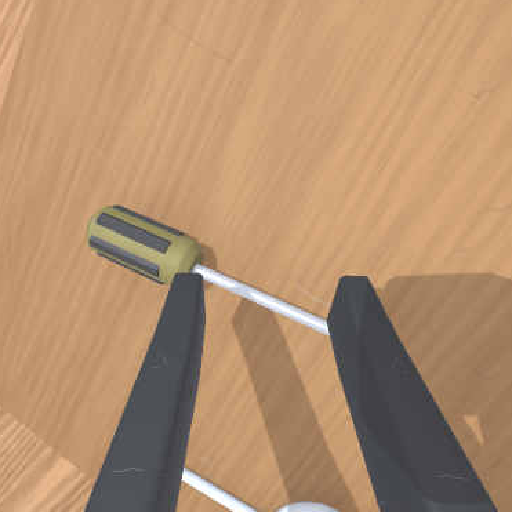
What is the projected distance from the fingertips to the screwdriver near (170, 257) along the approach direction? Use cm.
approx. 2.1 centimetres
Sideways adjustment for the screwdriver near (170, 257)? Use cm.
left: 3.4 centimetres
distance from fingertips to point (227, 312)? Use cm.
approx. 4.1 centimetres
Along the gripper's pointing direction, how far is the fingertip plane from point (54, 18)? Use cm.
approx. 10.3 centimetres
